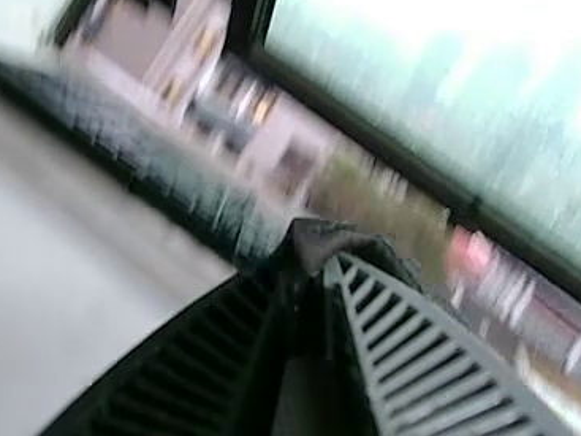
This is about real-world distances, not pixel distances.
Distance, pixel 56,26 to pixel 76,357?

Around 390 millimeters

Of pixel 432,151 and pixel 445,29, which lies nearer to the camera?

Pixel 445,29

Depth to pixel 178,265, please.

Around 516 millimeters

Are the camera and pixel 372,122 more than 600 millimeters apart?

Yes

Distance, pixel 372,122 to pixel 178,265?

Around 553 millimeters

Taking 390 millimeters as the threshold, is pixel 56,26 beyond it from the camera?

Yes

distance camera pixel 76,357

Around 564 millimeters

